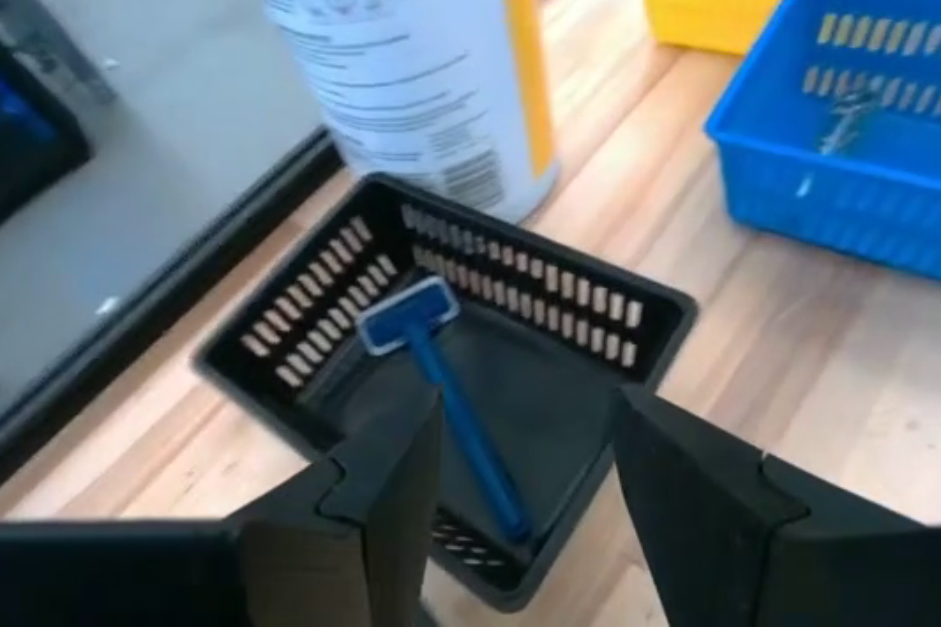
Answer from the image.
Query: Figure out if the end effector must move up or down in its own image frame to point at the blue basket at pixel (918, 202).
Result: up
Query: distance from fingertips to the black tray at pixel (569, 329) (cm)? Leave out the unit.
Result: 12.8
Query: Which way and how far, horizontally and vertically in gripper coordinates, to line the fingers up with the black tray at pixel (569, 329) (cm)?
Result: right 2.7, then down 3.0
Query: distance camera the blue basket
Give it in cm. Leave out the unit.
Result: 19.4
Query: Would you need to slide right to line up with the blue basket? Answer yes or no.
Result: yes
